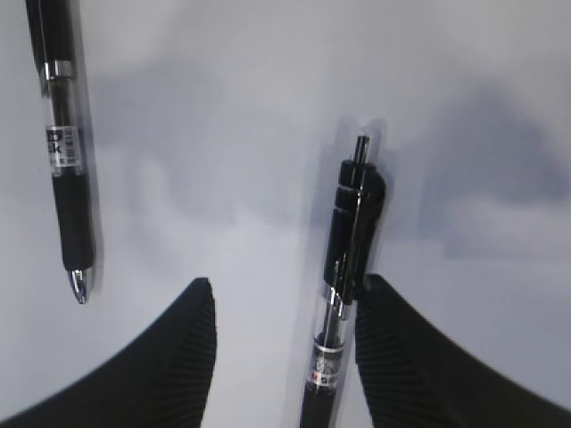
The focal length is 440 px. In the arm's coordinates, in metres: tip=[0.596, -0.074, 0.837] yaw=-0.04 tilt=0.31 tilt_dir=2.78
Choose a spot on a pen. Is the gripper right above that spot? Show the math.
Pen: at (48, 15)
Spot straight below the gripper: (312, 233)
Error right in the image ≈ -0.096 m
Error up in the image ≈ 0.073 m
Image right, in the arm's axes = (cos(yaw), sin(yaw)) = (cos(-0.04), sin(-0.04)) = (0.999, -0.040)
Image up, in the arm's axes = (-sin(yaw), cos(yaw)) = (0.040, 0.999)
Move = error right × image right + error up × image up = -0.096 × (0.999, -0.040) + 0.073 × (0.040, 0.999) = (-0.093, 0.077) m
New position = tip + move = (0.596, -0.074) + (-0.093, 0.077) = (0.503, 0.003) m
Length of the move = √((-0.093)² + 0.077²) = 0.121 m
Lined up (within 0.02 m)? 0.121 ≥ 0.02, so no
